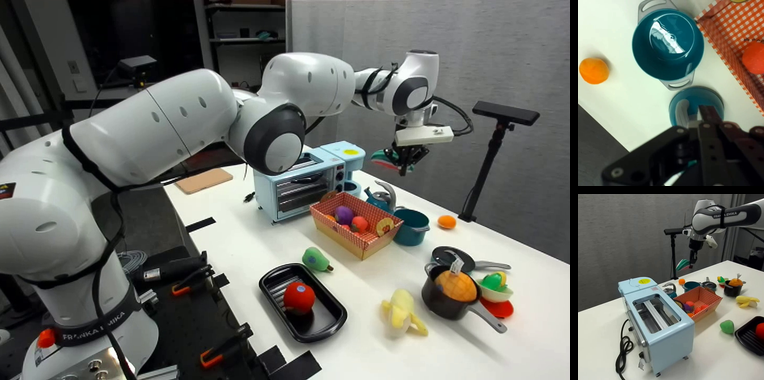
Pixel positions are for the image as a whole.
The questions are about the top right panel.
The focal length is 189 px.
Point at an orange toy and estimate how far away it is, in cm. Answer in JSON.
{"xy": [594, 71], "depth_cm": 37.2}
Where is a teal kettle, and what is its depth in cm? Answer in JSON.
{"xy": [696, 96], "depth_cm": 38.4}
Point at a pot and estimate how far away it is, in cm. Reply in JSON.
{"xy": [645, 60], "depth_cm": 33.6}
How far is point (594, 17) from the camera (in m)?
0.36
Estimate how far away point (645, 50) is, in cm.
34.9
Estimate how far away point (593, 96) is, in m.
0.45
